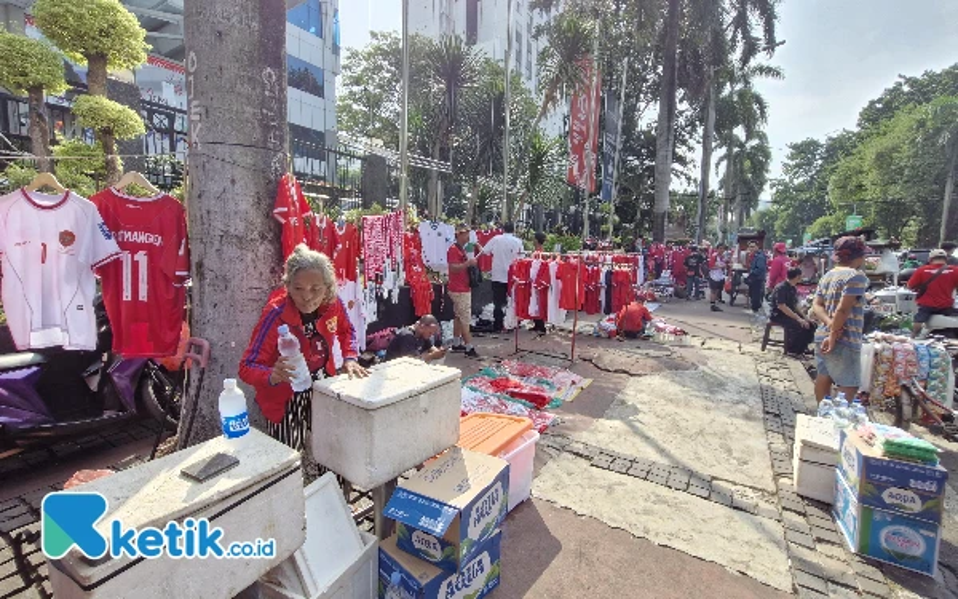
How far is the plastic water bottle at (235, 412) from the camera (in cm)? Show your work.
Edges: (227, 378), (237, 438)
Actual size ≈ 27.6 cm
Size in pixels = √((237 - 227)² + (438 - 378)²) = 61 px
Focal length ≈ 480 px
Depth = focal length × actual size / size in pixels = 480 × 27.6 / 61 = 217.2 cm
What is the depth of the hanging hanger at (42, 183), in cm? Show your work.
Edges: (24, 188), (67, 190)
Actual size ≈ 29.6 cm
Size in pixels = √((67 - 24)² + (190 - 188)²) = 43 px
Depth = focal length × actual size / size in pixels = 480 × 29.6 / 43 = 330.4 cm
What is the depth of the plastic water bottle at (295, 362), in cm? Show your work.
Edges: (281, 325), (304, 391)
Actual size ≈ 38.6 cm
Size in pixels = √((304 - 281)² + (391 - 325)²) = 70 px
Depth = focal length × actual size / size in pixels = 480 × 38.6 / 70 = 264.7 cm
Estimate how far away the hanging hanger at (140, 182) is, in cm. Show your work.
Edges: (113, 185), (160, 190)
Actual size ≈ 34.3 cm
Size in pixels = √((160 - 113)² + (190 - 185)²) = 47 px
Depth = focal length × actual size / size in pixels = 480 × 34.3 / 47 = 350.3 cm
